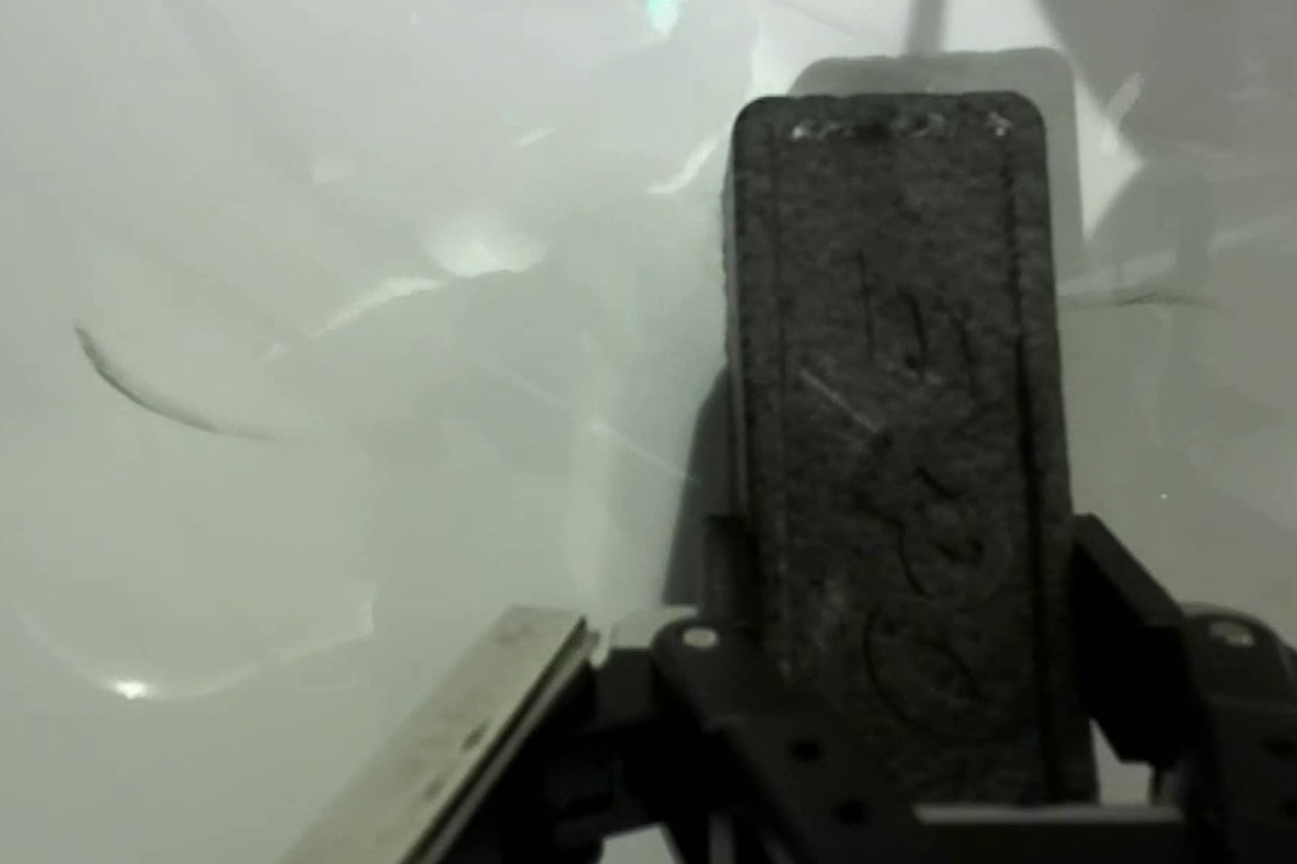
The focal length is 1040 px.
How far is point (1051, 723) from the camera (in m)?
0.16
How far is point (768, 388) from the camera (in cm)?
16.4
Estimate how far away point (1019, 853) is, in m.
0.09
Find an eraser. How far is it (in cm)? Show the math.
Position in the image: (904, 393)
Edge pixels: (734, 463), (1065, 438)
Size in pixels = sqrt((1065 - 734)**2 + (463 - 438)**2) = 332 px
Physical size ~ 5.2 cm
Distance from the camera = focal length * physical size / size in pixels = 1040 * 5.2 / 332 = 16.3 cm
